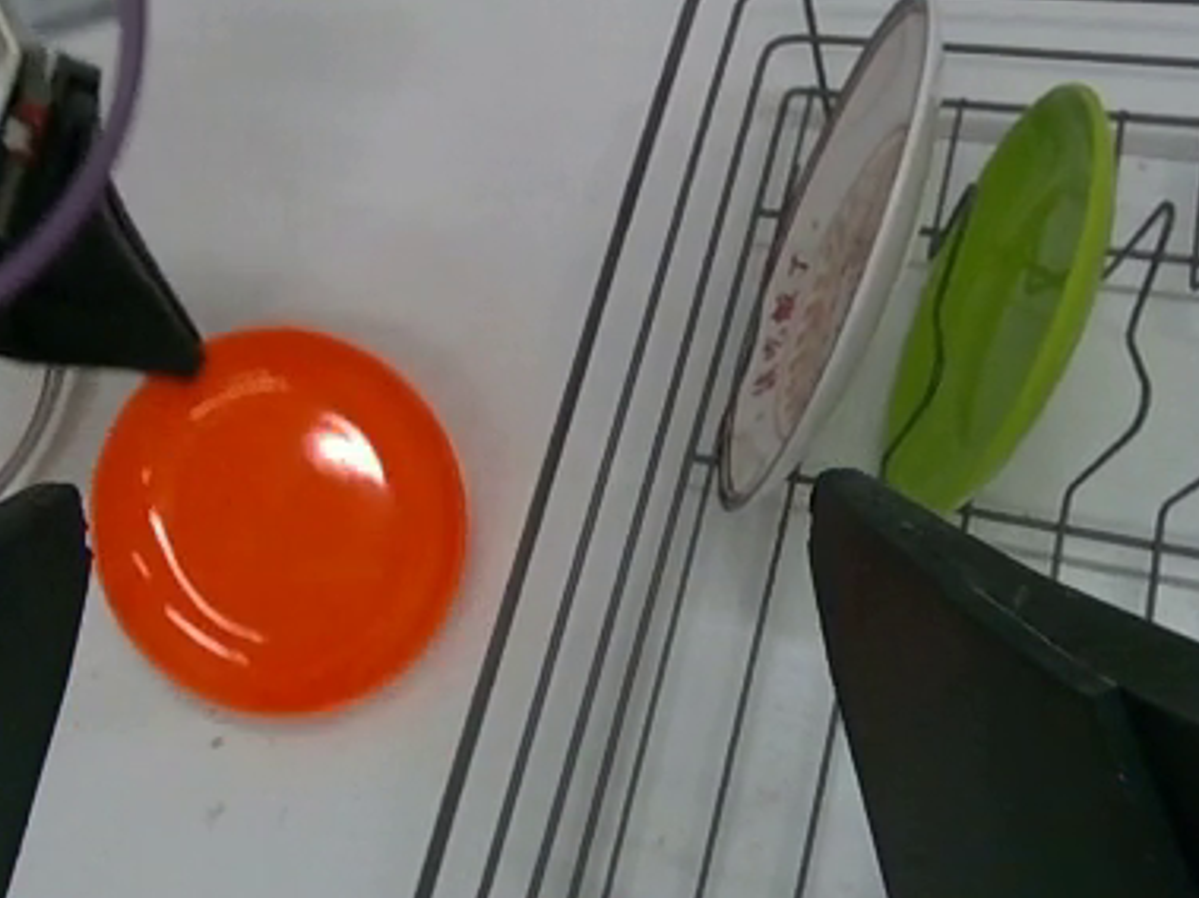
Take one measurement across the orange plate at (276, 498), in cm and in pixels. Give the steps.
Real size ≈ 14.8 cm
Edge pixels: (278, 330), (278, 713)
Size in the image = 713 - 330 = 383 px
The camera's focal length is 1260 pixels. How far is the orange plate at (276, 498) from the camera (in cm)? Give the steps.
Depth = focal length × real size / size in the image = 1260 × 14.8 / 383 = 48.7 cm
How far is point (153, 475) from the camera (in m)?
0.49
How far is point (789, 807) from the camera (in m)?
0.43
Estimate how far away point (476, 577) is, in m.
0.50
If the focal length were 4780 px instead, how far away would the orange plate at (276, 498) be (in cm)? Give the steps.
Depth = focal length × real size / size in the image = 4780 × 14.8 / 383 = 184.7 cm
